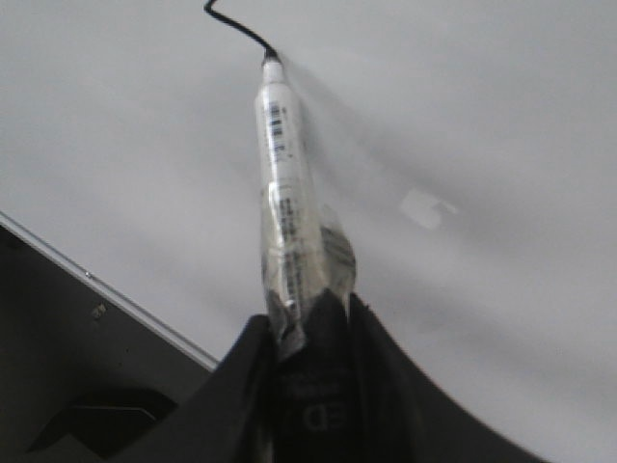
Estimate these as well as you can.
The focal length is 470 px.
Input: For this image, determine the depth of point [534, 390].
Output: Point [534, 390] sits about 7.8 inches away.
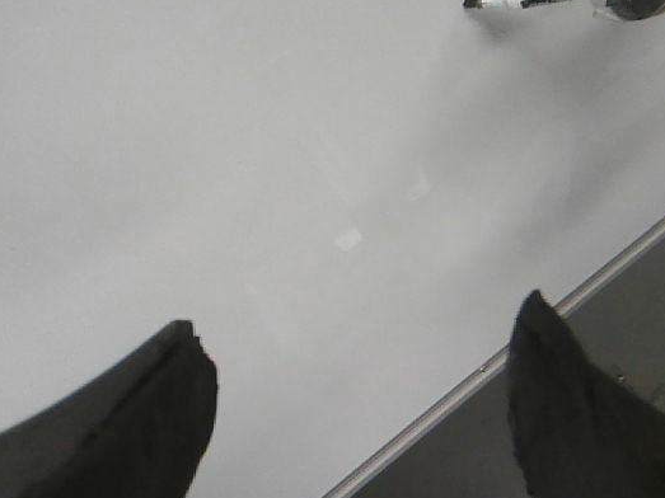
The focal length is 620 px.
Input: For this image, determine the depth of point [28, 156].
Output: Point [28, 156] sits about 10.3 inches away.
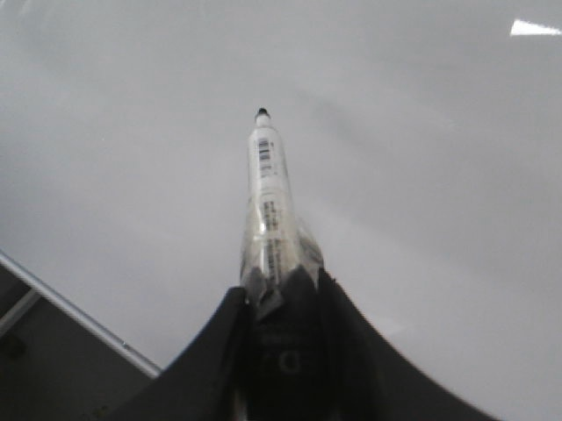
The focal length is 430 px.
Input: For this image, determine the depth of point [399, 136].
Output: Point [399, 136] sits about 10.0 inches away.
